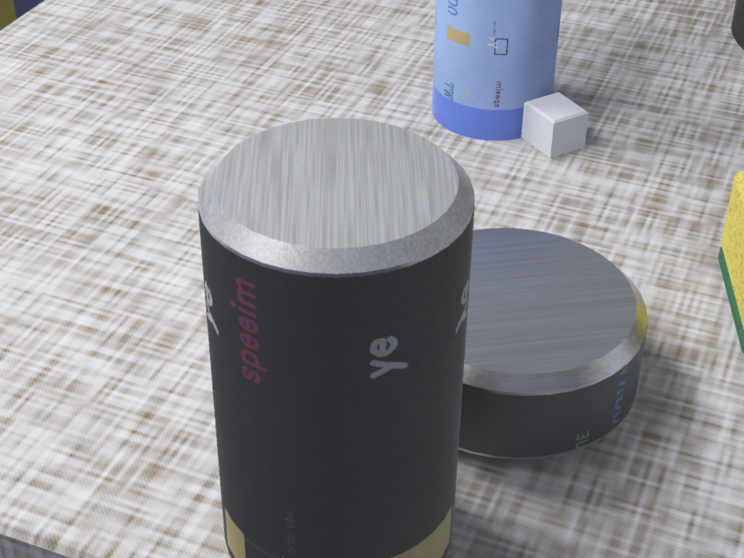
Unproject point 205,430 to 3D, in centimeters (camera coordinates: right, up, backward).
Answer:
(-5.3, -4.8, -42.1)

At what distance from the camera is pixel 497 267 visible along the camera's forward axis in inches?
17.09

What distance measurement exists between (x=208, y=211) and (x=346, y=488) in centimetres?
7.8

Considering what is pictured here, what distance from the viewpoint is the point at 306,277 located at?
29.1 cm

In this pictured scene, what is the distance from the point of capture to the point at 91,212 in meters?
0.52

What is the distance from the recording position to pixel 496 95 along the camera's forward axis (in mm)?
556

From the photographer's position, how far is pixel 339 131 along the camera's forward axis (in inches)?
13.06

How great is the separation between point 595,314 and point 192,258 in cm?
16.1

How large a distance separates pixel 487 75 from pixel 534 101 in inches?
0.96

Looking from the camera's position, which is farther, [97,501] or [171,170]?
[171,170]

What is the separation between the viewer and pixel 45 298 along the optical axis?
0.48 m

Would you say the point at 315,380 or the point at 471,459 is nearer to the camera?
the point at 315,380

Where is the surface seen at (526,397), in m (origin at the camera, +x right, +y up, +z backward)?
(0.046, -0.035, -0.391)

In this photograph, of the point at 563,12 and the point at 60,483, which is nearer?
the point at 60,483

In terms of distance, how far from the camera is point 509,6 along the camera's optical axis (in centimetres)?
53.2

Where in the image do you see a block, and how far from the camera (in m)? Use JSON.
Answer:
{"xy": [554, 125], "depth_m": 0.547}

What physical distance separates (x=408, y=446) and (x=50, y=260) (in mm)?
217

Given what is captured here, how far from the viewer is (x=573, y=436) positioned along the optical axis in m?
0.41
